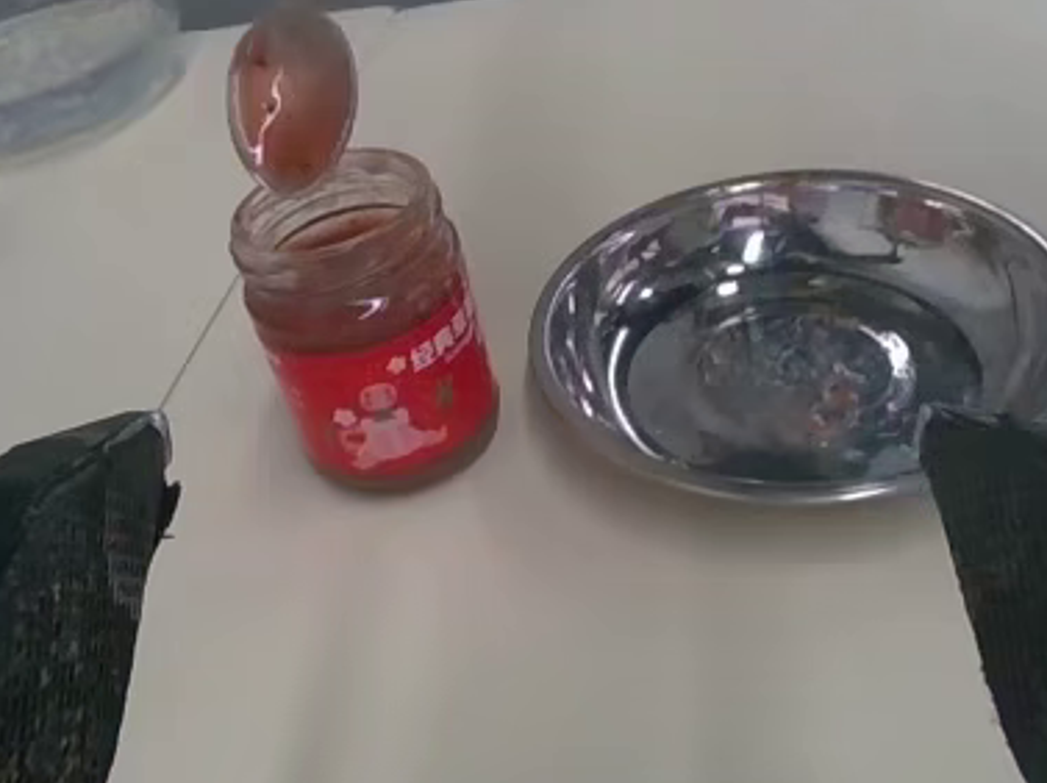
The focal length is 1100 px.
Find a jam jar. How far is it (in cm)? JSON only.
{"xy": [356, 292], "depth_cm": 26.8}
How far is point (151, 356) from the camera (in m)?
0.390
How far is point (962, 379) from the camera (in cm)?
27.9
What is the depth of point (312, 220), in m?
0.274
